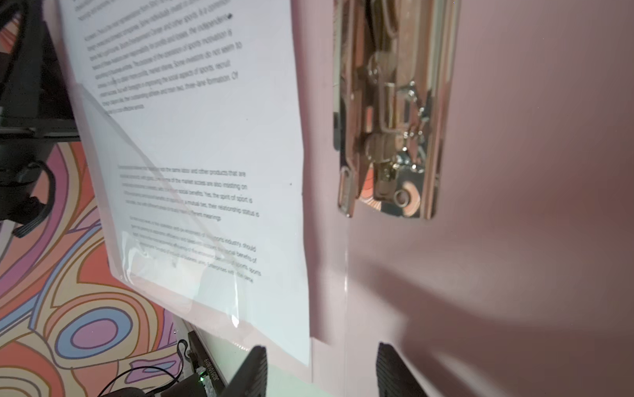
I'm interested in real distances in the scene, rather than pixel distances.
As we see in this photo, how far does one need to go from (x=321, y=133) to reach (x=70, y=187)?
0.594 m

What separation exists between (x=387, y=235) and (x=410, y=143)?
0.030 m

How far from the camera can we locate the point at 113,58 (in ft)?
0.544

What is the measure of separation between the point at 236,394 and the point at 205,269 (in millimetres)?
116

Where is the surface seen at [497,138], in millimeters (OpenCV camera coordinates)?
(40, -12, 59)

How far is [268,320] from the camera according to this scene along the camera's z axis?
15.0 cm

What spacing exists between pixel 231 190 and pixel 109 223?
0.194 meters

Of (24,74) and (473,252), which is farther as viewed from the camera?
(24,74)

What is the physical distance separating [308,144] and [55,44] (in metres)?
0.241

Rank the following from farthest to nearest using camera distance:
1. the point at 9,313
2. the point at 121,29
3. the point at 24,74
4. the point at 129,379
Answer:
the point at 129,379 > the point at 9,313 > the point at 24,74 > the point at 121,29

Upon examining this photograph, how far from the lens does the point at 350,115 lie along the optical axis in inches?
3.23

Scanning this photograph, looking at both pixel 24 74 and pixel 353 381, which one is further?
pixel 24 74

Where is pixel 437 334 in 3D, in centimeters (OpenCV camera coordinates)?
(3.9, 4.1, 8.3)

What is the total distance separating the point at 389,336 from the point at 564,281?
0.059m

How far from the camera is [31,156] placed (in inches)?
8.46

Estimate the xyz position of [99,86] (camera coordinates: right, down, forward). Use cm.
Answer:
(-15.1, -7.2, 18.6)

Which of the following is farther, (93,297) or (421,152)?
(93,297)

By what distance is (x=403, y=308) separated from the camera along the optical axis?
3.58 inches

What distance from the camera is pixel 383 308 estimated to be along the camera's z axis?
0.098 m

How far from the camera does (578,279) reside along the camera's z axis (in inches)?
2.13

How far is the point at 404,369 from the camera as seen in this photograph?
0.075 meters

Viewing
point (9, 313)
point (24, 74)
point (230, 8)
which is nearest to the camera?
point (230, 8)

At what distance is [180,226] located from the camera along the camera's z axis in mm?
174
